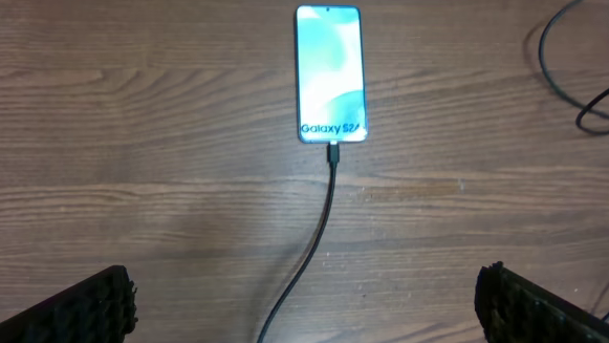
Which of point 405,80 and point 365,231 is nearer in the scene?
point 365,231

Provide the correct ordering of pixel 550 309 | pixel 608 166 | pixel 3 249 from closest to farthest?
pixel 550 309
pixel 3 249
pixel 608 166

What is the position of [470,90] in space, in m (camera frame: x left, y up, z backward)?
(-0.197, 0.096, -0.406)

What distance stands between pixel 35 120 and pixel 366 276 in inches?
15.04

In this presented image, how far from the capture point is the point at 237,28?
1.248ft

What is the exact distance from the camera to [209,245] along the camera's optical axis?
34.9 centimetres

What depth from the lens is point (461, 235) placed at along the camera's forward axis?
0.38m

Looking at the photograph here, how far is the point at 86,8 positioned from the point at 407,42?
1.196 ft

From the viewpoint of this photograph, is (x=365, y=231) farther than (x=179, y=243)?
Yes

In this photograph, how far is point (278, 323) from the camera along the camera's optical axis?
349 millimetres

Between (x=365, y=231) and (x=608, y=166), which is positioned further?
(x=608, y=166)

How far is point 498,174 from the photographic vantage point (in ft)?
1.30

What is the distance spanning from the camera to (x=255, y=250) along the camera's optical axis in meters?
0.35

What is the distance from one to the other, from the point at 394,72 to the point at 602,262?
32.6 cm

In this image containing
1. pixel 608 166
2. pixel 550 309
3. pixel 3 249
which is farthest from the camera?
pixel 608 166

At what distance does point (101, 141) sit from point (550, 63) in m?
0.53

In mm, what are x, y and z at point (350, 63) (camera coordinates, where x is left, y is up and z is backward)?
(-52, 122, -382)

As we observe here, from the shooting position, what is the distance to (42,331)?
0.215ft

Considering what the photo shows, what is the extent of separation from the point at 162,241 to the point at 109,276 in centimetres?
27.7

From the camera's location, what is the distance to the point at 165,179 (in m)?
0.35

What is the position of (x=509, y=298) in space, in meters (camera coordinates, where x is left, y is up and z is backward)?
(-0.047, -0.029, -0.078)

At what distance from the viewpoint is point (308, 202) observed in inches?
14.46
